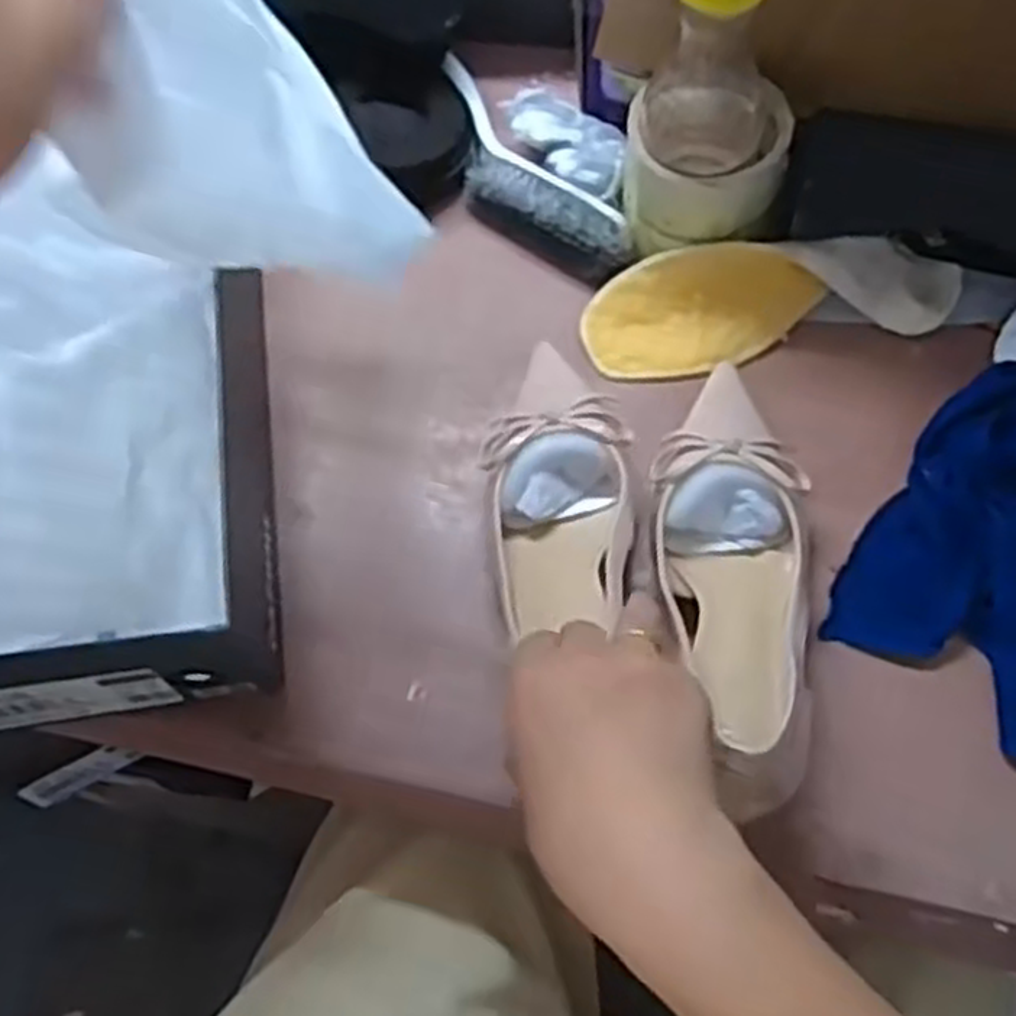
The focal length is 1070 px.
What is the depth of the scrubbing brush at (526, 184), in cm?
63.9
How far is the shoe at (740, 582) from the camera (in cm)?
50.5
